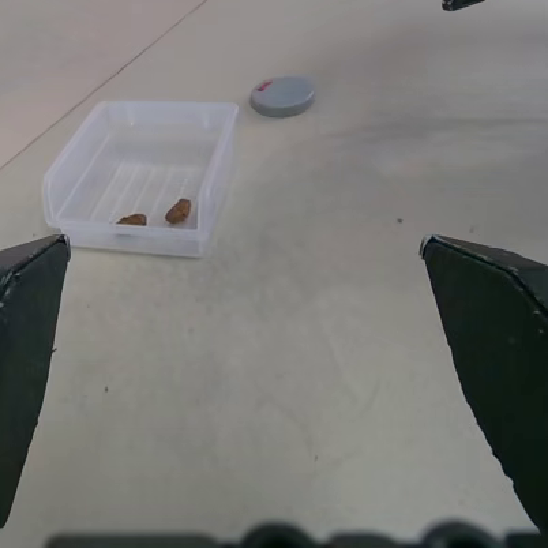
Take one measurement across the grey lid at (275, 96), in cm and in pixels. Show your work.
Actual size ≈ 4.8 cm
Edges: (251, 96), (314, 96)
Size in pixels = 314 - 251 = 63 px
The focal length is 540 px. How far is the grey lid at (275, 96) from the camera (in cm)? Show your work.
Distance = focal length · actual size / size in pixels = 540 · 4.8 / 63 = 41.1 cm
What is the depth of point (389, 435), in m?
0.218
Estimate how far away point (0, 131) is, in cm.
44.7
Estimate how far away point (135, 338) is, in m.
0.268
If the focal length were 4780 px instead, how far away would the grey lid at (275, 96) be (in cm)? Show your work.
Distance = focal length · actual size / size in pixels = 4780 · 4.8 / 63 = 364.2 cm
